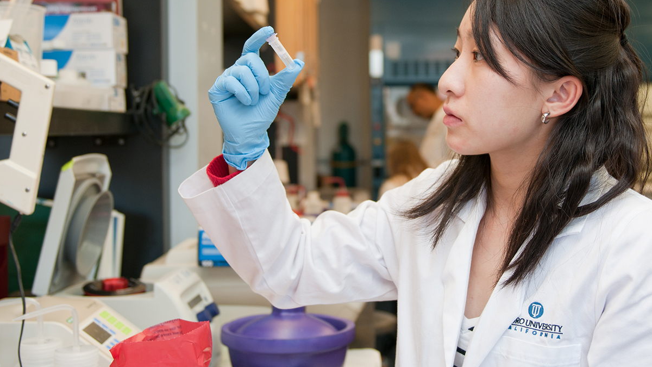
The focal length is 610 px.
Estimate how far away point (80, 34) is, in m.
1.52
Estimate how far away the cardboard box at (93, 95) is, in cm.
137.1
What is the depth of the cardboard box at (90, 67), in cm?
151.6
